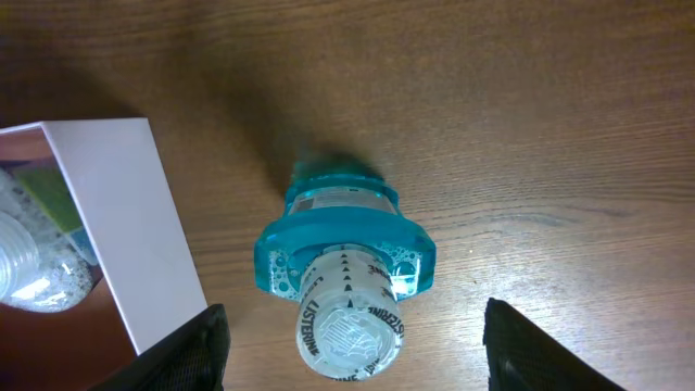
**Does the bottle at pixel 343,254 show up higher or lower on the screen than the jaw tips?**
Higher.

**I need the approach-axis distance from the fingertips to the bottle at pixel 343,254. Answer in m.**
0.027 meters.

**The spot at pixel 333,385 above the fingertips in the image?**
No.

